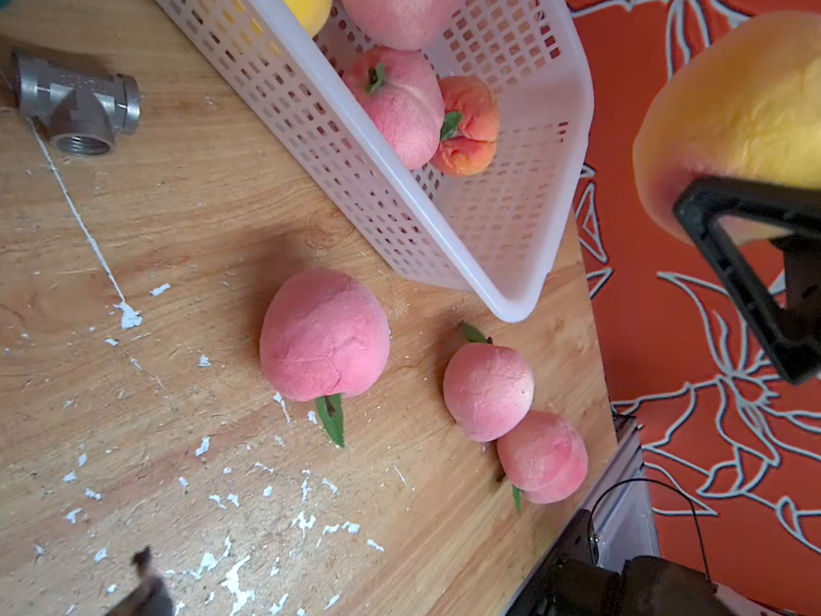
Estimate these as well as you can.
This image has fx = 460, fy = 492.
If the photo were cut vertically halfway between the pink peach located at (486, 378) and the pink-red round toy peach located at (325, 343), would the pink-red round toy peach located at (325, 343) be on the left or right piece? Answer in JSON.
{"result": "left"}

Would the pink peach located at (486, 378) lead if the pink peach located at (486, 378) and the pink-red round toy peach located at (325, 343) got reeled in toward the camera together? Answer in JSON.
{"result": "no"}

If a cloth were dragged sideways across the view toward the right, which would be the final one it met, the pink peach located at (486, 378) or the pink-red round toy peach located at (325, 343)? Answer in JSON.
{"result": "the pink peach"}

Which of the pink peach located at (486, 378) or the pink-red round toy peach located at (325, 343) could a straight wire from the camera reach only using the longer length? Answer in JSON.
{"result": "the pink peach"}

